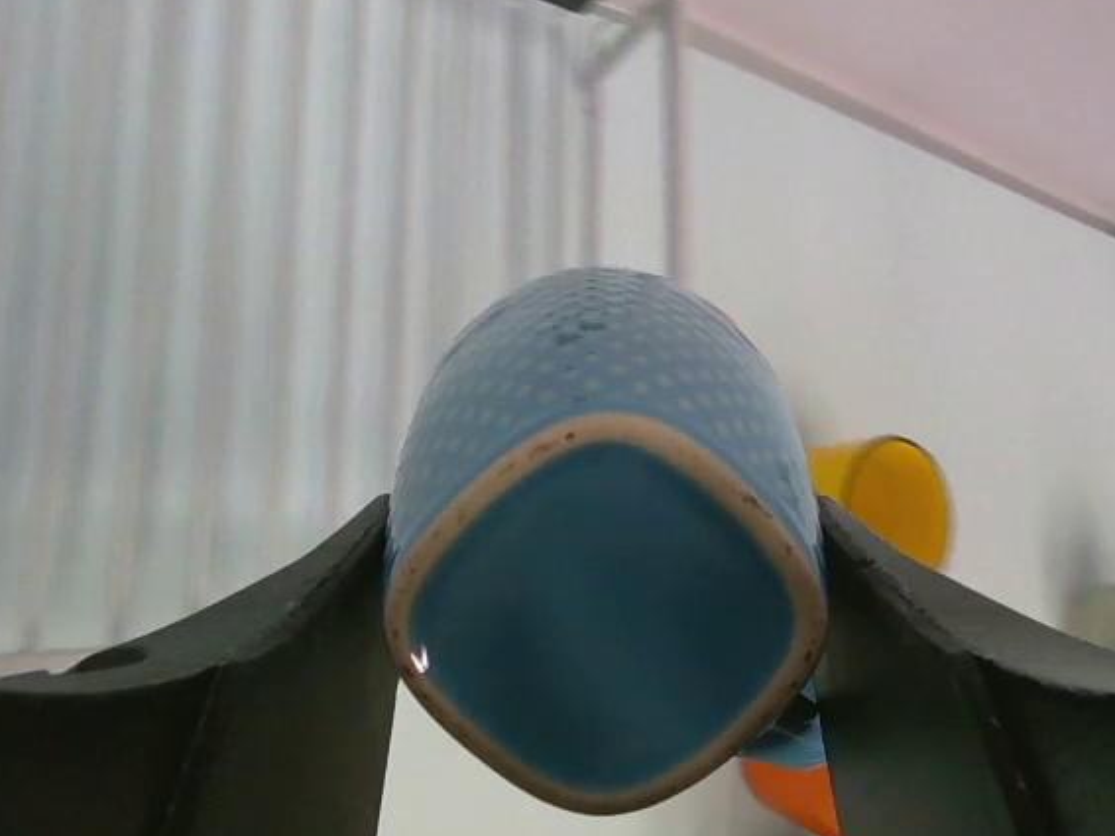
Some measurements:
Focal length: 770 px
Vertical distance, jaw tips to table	22.8 centimetres
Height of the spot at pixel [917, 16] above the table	8.3 centimetres
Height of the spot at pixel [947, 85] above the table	4.8 centimetres
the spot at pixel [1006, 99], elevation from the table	6.2 centimetres
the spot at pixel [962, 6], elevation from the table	10.3 centimetres
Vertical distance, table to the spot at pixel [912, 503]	6.4 centimetres
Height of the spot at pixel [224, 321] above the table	0.0 centimetres
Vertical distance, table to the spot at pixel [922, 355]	0.0 centimetres
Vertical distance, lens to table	35.6 centimetres
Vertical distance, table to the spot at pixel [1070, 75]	10.3 centimetres
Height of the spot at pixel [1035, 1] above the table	12.9 centimetres
